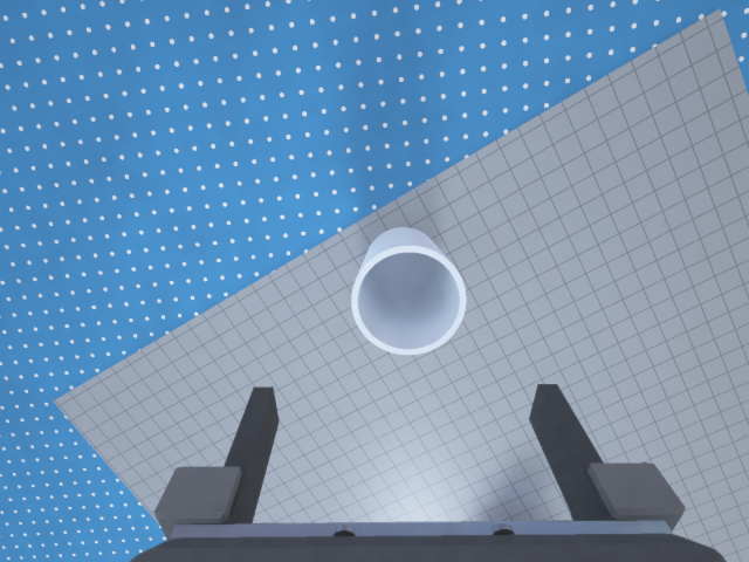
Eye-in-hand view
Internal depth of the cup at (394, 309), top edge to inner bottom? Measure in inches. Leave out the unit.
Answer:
2.7
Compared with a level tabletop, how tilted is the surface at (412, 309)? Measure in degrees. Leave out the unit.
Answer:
89
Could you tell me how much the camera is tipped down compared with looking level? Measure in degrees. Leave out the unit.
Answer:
75
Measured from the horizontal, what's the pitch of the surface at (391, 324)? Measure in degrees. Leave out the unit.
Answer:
89
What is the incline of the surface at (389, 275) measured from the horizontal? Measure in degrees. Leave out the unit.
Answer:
0
